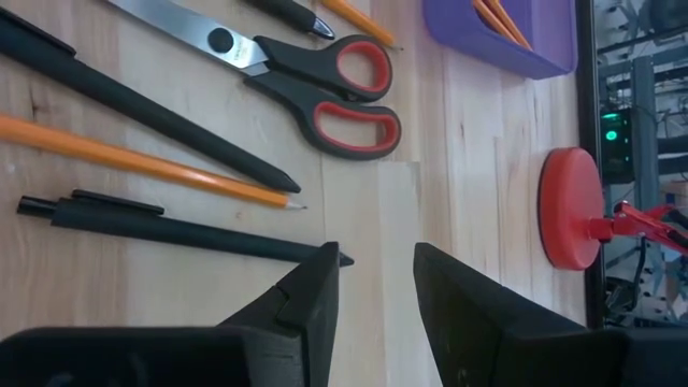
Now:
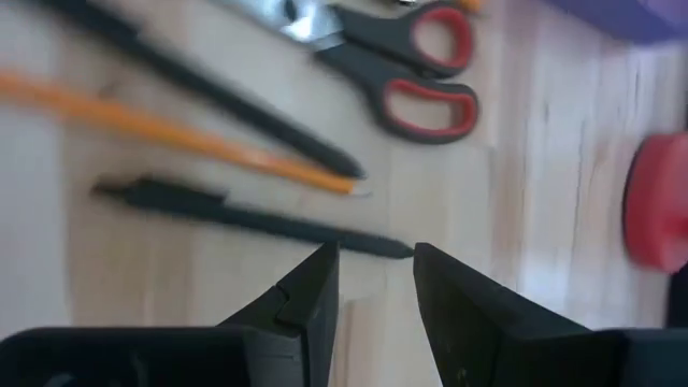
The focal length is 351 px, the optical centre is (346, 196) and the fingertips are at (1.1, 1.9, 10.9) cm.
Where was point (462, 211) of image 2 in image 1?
[394, 221]
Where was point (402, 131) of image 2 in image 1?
[332, 149]
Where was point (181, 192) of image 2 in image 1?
[112, 208]
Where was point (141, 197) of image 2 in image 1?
[70, 213]
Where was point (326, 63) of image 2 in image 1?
[255, 88]
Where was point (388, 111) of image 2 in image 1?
[319, 130]
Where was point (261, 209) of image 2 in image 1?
[197, 223]
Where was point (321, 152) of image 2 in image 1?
[255, 168]
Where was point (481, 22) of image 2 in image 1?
[395, 54]
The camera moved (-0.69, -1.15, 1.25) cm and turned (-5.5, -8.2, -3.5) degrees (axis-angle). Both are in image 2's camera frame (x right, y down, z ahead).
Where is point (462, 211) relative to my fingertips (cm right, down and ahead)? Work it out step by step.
Same point in image 1: (394, 221)
Lens distortion: small
Corrected for the turn = (394, 221) rotated by (5.5, 8.2, 3.5) degrees = (446, 192)
Shift in y = 192 - 211 = -19 px
Pixels from centre = 192 - 196 = -4 px
Depth = (focal length * move down - pixels from centre * move ahead) / shift = (351 * (-1.15) - (-4) * 1.25) / (-19) = (-403.65 - (-5)) / (-19) = -398.65 / (-19) = 21.0 cm
Right of the camera = (x - centre x) * depth / focal length = (462 - 346) * 21.0 / 351 = 6.9 cm
Down from the camera = (y - centre y) * depth / focal length = (211 - 196) * 21.0 / 351 = 0.9 cm
Offset = (right, down, depth) - fingertips = (6.9, 0.9, 21.0) - (1.1, 1.9, 10.9) = (5.8, -1.0, 10.1) cm
Between the fingers? no
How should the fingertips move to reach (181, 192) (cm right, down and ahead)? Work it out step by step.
Same point in image 1: (112, 208)
Lens distortion: small
Corrected for the turn = (112, 208) rotated by (5.5, 8.2, 3.5) degrees = (179, 163)
Shift in y = 163 - 192 = -29 px
Pixels from centre = 163 - 196 = -33 px
Depth = (focal length * move down - pixels from centre * move ahead) / shift = (351 * (-1.15) - (-33) * 1.25) / (-29) = (-403.65 - (-41.25)) / (-29) = -362.4 / (-29) = 12.5 cm
Right of the camera = (x - centre x) * depth / focal length = (181 - 346) * 12.5 / 351 = -5.9 cm
Down from the camera = (y - centre y) * depth / focal length = (192 - 196) * 12.5 / 351 = -0.1 cm
Offset = (right, down, depth) - fingertips = (-5.9, -0.1, 12.5) - (1.1, 1.9, 10.9) = (-7.0, -2.0, 1.6) cm
Between the fingers? no
